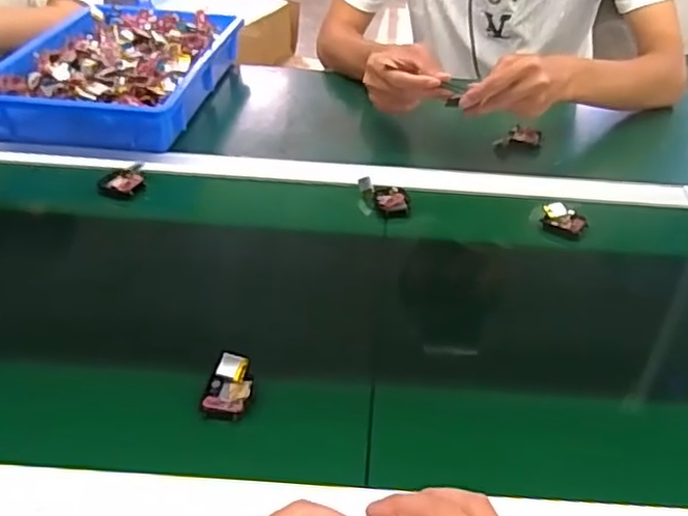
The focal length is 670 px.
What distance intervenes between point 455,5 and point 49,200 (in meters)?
0.62

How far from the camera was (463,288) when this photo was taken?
1123 millimetres

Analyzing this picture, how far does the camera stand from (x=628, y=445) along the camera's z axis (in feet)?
2.41

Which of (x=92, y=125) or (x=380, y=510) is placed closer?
(x=380, y=510)

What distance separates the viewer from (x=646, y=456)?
70.6 centimetres

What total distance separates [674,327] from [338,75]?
609 millimetres

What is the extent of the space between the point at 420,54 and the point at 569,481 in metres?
0.54

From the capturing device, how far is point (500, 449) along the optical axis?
811 millimetres

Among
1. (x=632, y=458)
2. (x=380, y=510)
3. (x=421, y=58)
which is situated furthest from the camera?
(x=421, y=58)

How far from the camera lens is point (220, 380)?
1.761 ft

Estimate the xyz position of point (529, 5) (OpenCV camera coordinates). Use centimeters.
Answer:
(27.5, -37.0, 95.7)

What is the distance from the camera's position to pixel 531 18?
0.97 metres

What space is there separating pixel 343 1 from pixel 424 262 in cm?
43.4

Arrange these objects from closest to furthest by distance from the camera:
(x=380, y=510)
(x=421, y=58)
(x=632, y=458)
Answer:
(x=380, y=510) → (x=632, y=458) → (x=421, y=58)

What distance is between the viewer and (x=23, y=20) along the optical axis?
3.494ft

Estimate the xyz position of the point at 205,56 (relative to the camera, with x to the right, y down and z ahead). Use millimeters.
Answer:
(-178, -264, 898)

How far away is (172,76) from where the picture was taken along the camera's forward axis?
2.791 ft

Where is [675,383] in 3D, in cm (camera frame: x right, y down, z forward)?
(42.8, 16.3, 81.9)

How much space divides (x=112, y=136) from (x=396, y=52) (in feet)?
1.15

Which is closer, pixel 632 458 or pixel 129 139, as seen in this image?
pixel 632 458

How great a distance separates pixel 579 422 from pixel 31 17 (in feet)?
3.23

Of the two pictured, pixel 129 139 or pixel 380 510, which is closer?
pixel 380 510

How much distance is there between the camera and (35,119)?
81.1cm
